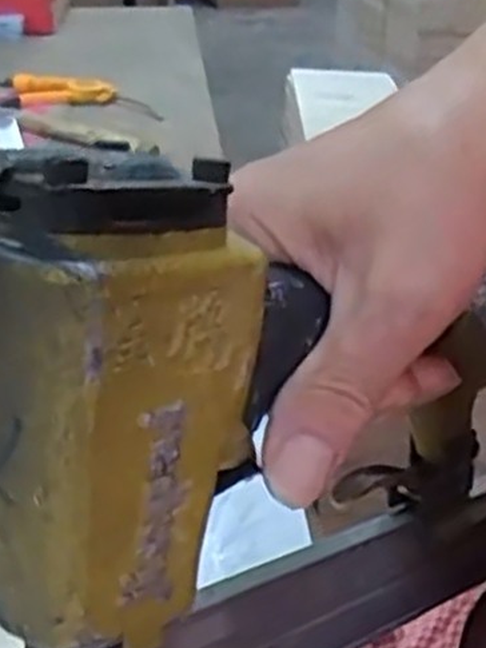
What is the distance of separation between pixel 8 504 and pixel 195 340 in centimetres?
5.0

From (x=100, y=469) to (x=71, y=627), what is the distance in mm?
36

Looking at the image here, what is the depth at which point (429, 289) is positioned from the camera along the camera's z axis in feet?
0.757

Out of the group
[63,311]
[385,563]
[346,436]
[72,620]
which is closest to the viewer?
[63,311]

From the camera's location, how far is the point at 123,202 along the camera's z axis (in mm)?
180

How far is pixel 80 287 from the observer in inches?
6.76

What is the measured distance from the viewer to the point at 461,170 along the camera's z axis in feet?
0.797

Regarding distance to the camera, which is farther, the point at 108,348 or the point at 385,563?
the point at 385,563

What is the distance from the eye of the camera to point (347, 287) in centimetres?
23.9

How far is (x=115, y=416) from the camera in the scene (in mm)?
184

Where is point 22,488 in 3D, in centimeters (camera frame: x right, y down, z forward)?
(-4.4, 3.2, 18.7)

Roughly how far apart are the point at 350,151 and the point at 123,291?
0.310 ft

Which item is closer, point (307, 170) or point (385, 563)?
point (307, 170)

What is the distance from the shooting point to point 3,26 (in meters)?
1.455

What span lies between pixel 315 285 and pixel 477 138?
57 millimetres

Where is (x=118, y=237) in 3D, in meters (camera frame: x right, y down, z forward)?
(-0.024, -0.017, 0.180)

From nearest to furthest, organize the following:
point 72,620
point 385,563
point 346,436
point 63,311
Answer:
1. point 63,311
2. point 72,620
3. point 346,436
4. point 385,563

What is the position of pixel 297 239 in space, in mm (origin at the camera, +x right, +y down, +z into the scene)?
(14, -22, 243)

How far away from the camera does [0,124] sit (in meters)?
0.970

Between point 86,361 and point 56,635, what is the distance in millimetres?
60

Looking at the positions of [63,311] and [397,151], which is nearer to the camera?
[63,311]

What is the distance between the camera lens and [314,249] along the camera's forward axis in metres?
0.243
